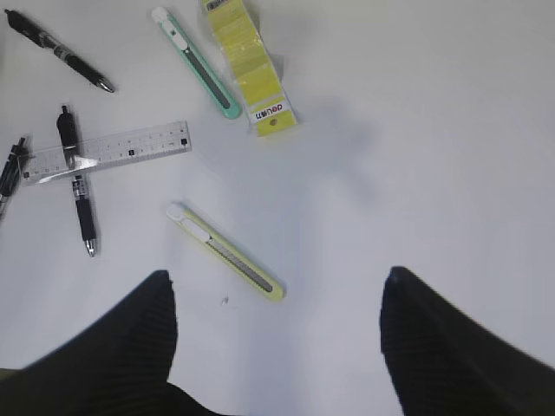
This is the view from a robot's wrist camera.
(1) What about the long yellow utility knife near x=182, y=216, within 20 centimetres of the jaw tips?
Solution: No
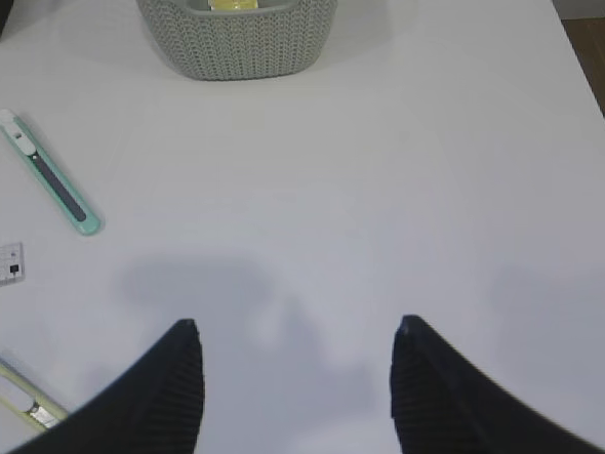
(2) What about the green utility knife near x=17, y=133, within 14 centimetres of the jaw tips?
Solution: No
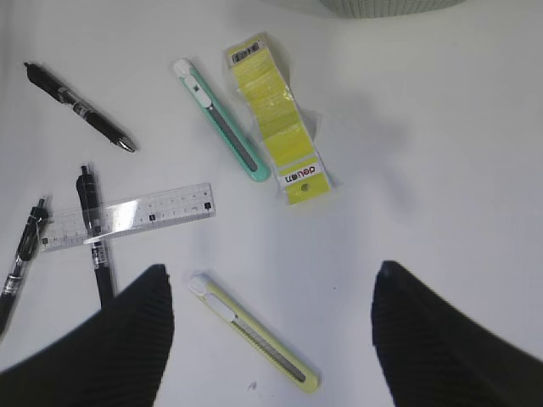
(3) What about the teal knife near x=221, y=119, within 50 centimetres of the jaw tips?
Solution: Yes
